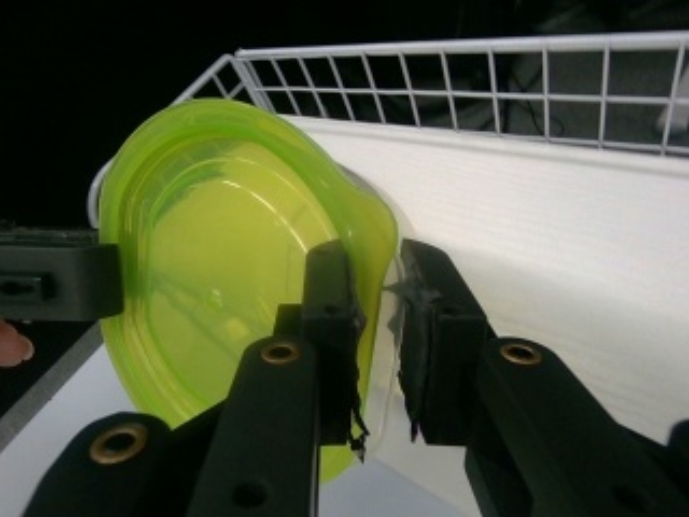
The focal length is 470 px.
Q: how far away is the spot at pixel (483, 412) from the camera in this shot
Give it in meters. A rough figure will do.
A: It's roughly 0.08 meters from the lens.
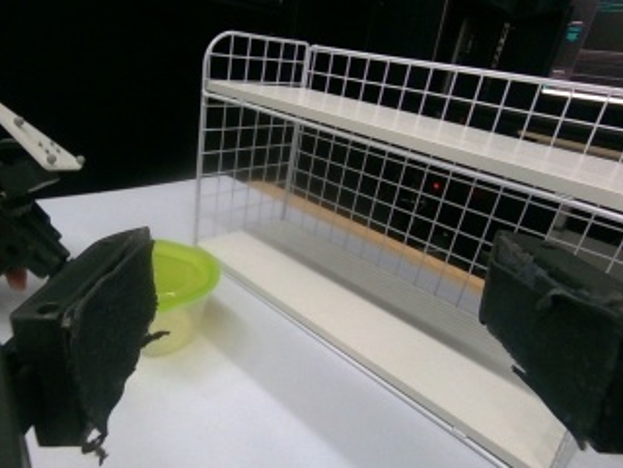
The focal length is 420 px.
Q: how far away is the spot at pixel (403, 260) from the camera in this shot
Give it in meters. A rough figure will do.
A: It's roughly 0.59 meters from the lens.
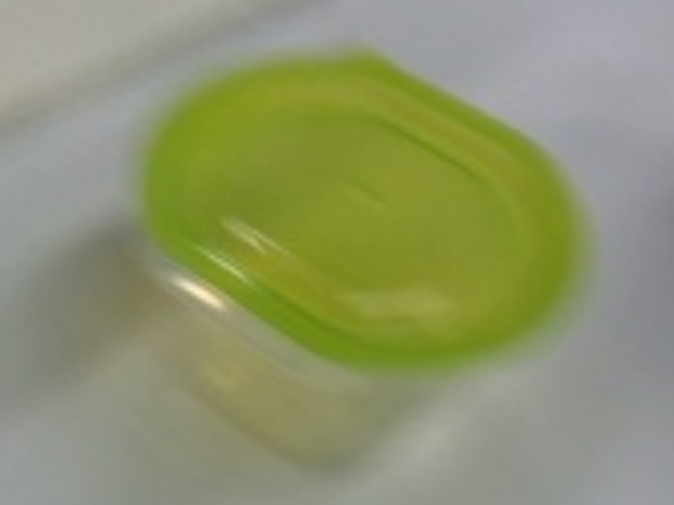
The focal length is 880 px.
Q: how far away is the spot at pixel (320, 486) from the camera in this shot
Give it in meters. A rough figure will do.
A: It's roughly 0.22 meters from the lens.
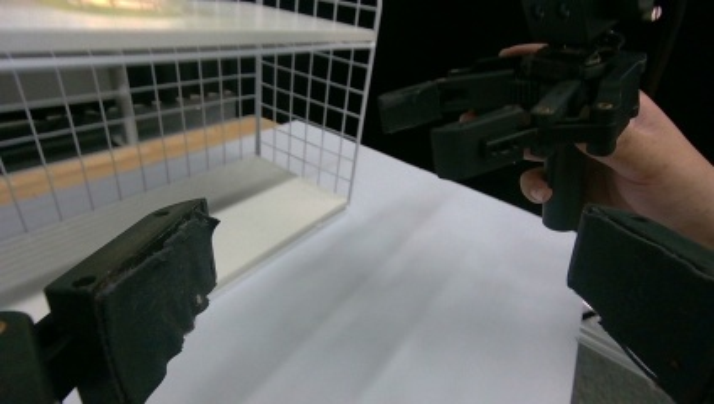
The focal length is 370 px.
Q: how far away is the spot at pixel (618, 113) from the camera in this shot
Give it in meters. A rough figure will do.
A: It's roughly 0.16 meters from the lens.
